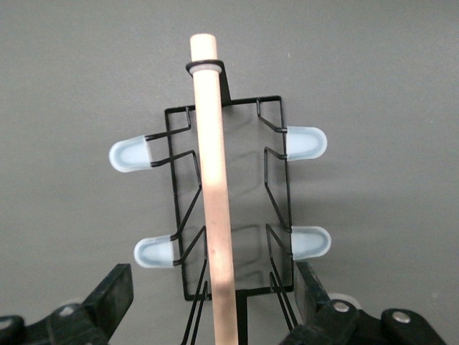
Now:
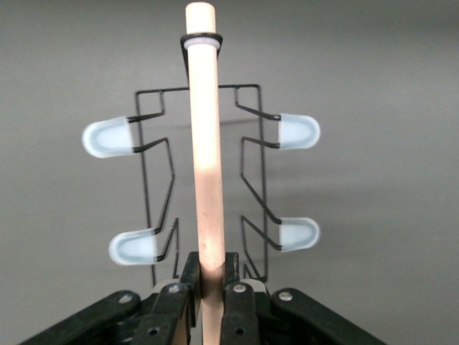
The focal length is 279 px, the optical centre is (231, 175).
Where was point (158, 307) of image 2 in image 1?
on the gripper
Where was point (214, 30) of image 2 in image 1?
moved
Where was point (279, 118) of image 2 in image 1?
moved
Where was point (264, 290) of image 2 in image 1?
on the gripper
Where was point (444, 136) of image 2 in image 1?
out of view
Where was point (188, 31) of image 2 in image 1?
moved
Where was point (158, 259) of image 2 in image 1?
moved
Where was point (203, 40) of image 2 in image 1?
moved
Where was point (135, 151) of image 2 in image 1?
moved
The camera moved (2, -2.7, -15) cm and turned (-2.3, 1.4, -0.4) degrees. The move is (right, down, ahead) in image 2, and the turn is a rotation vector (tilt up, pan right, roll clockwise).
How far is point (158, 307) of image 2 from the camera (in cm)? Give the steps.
In image 1: it moves with the camera, so can't triangulate
Depth by eye: about 10.5 cm
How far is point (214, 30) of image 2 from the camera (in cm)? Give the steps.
In image 1: it moved, so can't triangulate
Depth by eye: about 12.8 cm
